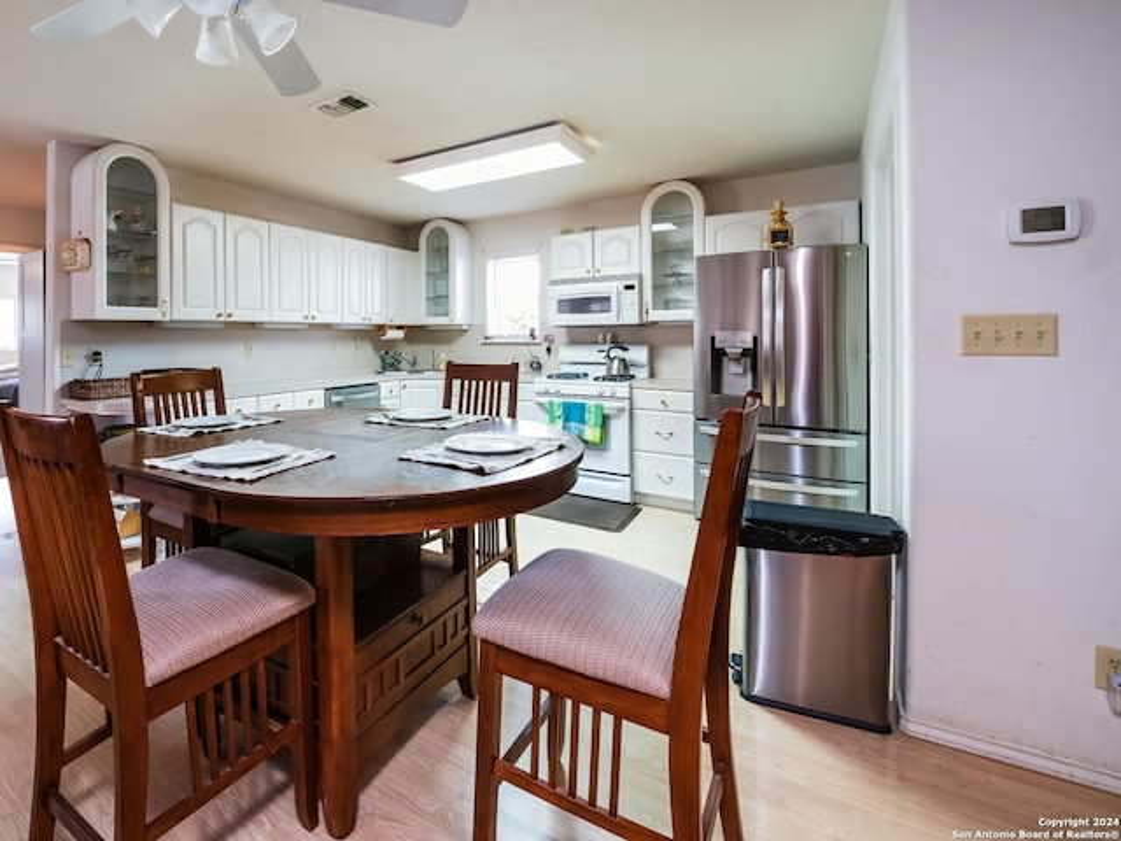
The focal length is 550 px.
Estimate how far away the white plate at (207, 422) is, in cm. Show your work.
Opposite edges: (173, 422), (243, 418)
Actual size ~ 24.9 cm
Size in pixels = sqrt((243 - 173)**2 + (422 - 418)**2) = 70 px
Distance from the camera = focal length * actual size / size in pixels = 550 * 24.9 / 70 = 195.6 cm
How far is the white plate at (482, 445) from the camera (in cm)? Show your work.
Opposite edges: (442, 444), (531, 444)
Actual size ~ 24.7 cm
Size in pixels = 531 - 442 = 89 px
Distance from the camera = focal length * actual size / size in pixels = 550 * 24.7 / 89 = 152.6 cm
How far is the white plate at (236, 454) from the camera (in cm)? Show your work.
Opposite edges: (193, 463), (291, 447)
Actual size ~ 25.1 cm
Size in pixels = sqrt((291 - 193)**2 + (463 - 447)**2) = 99 px
Distance from the camera = focal length * actual size / size in pixels = 550 * 25.1 / 99 = 139.4 cm
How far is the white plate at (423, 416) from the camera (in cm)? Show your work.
Opposite edges: (386, 415), (453, 415)
Actual size ~ 25.9 cm
Size in pixels = 453 - 386 = 67 px
Distance from the camera = focal length * actual size / size in pixels = 550 * 25.9 / 67 = 212.6 cm
